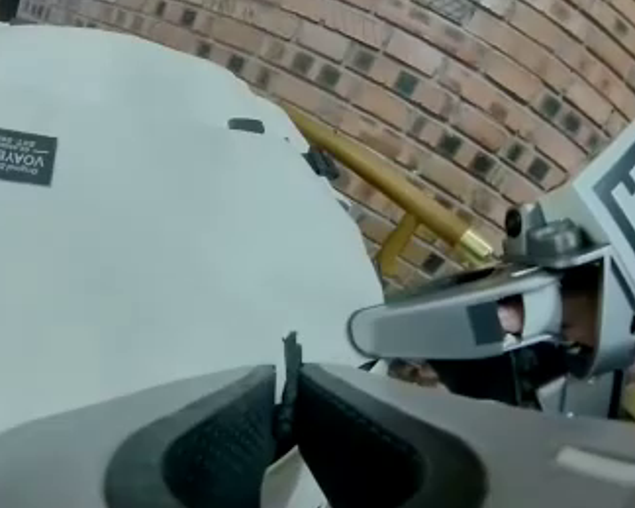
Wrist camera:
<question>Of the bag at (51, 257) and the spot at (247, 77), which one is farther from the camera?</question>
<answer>spot at (247, 77)</answer>
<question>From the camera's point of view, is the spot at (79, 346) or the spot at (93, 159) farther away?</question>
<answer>spot at (93, 159)</answer>
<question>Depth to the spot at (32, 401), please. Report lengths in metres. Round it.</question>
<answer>0.07</answer>
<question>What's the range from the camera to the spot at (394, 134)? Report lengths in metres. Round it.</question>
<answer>0.58</answer>
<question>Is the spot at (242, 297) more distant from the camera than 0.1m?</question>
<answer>Yes</answer>
